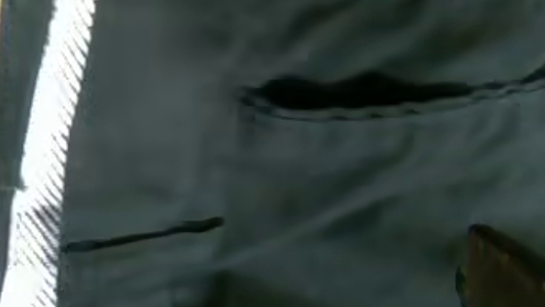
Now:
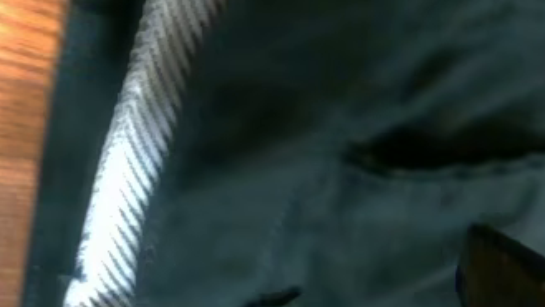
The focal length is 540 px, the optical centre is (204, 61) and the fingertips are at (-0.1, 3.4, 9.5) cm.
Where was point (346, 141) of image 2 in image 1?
[240, 86]
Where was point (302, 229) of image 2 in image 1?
[214, 163]
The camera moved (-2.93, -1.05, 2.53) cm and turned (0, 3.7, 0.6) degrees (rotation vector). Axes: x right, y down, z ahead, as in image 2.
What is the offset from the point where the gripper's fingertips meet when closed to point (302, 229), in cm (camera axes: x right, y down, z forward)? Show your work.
Same point in image 1: (214, 163)
Lens distortion: small
Corrected for the turn = (214, 163) rotated by (0, -3.7, -0.6) degrees = (180, 163)
Parallax in x = 180 - 302 = -122 px
Pixels from centre = 180 - 204 = -24 px
Depth = (focal length * move right - pixels from centre * move ahead) / parallax = (540 * (-2.93) - (-24) * 2.53) / (-122) = (-1582.2 - (-60.72)) / (-122) = -1521.48 / (-122) = 12.5 cm
Right of the camera = (x - centre x) * depth / focal length = (302 - 204) * 12.5 / 540 = 2.3 cm
Down from the camera = (y - centre y) * depth / focal length = (229 - 61) * 12.5 / 540 = 3.9 cm
Offset = (right, down, depth) - fingertips = (2.3, 3.9, 12.5) - (-0.1, 3.4, 9.5) = (2.4, 0.5, 3.0) cm
Is that point where the fingertips would close? no
